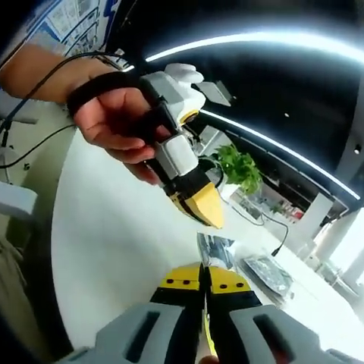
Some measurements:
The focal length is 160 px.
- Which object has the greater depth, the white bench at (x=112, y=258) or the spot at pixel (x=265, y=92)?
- the spot at pixel (x=265, y=92)
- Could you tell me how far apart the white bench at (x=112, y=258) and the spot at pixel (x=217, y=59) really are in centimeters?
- ~368.7cm
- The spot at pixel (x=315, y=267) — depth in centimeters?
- ~172.7cm
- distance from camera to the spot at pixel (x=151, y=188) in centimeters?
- ~35.8cm
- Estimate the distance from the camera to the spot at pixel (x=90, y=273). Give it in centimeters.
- ~9.9cm
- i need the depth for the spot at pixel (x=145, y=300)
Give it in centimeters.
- ~10.8cm
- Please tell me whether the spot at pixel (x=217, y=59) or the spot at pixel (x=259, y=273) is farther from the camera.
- the spot at pixel (x=217, y=59)
